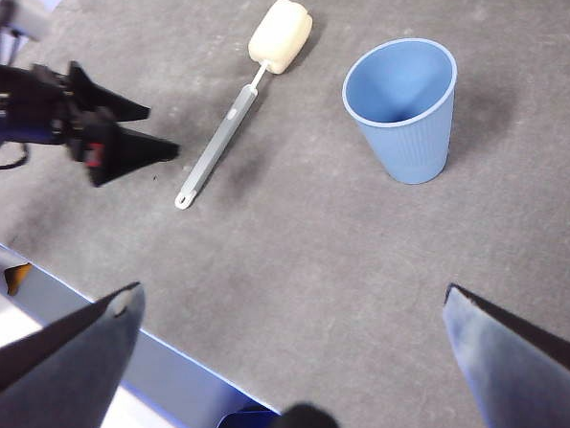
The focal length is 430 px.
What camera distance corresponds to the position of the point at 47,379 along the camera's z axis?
0.087m

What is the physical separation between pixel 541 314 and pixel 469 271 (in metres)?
0.056

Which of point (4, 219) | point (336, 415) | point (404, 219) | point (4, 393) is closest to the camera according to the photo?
point (4, 393)

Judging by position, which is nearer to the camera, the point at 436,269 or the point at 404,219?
the point at 436,269

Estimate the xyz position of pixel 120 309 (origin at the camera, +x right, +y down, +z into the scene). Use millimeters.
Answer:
(-42, 25, 113)

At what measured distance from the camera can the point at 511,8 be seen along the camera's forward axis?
434 mm

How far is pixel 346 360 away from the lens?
0.346m

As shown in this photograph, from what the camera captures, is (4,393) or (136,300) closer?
(4,393)

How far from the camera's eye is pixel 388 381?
0.328 metres

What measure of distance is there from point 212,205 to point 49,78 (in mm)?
188

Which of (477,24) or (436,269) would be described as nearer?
(436,269)

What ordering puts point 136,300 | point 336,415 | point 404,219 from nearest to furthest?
point 136,300 → point 336,415 → point 404,219

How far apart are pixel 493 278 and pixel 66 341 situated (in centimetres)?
31.6

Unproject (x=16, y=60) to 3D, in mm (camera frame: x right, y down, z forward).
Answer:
(-480, -275, 787)

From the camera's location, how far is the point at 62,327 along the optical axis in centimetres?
9.9

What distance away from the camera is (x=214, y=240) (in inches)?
17.64

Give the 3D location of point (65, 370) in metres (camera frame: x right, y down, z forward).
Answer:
(-0.046, 0.033, 0.092)

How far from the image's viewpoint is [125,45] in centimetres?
67.2

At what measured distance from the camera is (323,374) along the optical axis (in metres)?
0.348

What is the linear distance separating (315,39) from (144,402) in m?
0.434

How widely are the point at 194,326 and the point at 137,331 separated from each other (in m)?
0.301

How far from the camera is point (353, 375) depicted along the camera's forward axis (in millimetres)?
339
